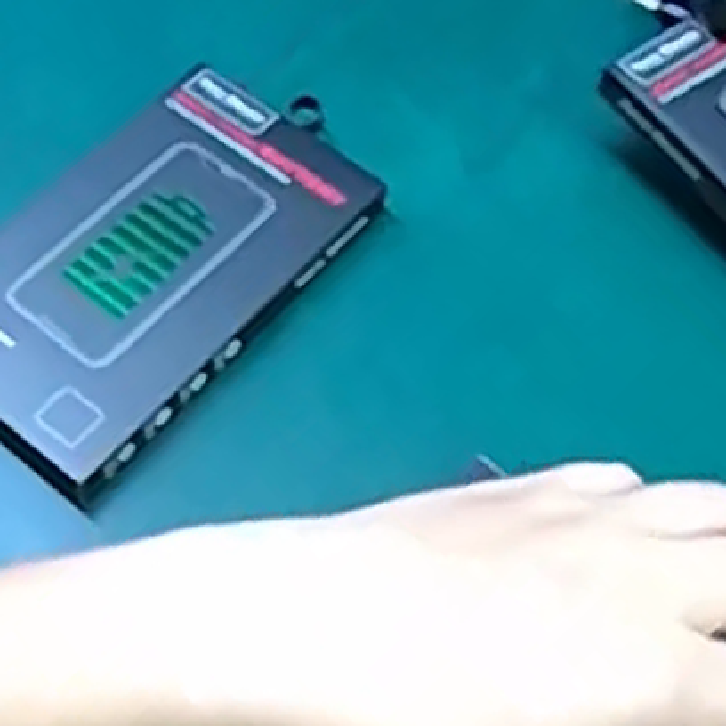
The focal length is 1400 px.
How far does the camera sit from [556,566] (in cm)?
31.8

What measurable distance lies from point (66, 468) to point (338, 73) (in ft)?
0.564

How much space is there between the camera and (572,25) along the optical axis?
1.612 ft

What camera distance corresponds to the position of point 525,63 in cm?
48.1

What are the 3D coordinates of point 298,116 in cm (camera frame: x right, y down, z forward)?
(-2.0, -7.8, 43.9)

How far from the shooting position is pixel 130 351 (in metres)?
0.386

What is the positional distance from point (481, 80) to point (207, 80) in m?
0.097

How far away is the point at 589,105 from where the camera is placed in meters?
0.474

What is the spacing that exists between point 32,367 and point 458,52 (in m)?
0.191

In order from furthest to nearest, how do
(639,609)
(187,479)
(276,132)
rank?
1. (276,132)
2. (187,479)
3. (639,609)

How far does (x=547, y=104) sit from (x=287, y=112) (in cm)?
9.4

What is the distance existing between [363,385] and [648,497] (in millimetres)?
97

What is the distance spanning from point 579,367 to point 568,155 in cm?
8.2

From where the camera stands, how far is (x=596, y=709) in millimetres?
299

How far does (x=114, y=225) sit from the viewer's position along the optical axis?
408 millimetres

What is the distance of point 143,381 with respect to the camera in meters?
0.382

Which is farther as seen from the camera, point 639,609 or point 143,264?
point 143,264

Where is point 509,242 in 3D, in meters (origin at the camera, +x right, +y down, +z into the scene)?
(0.046, -0.038, 0.443)

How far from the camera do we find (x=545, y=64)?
48.2 cm

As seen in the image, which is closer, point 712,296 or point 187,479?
point 187,479

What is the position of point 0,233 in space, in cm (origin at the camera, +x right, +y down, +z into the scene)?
(-10.6, -3.8, 40.4)

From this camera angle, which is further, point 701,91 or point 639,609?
point 701,91

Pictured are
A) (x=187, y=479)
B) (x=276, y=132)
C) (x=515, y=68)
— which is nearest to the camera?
(x=187, y=479)
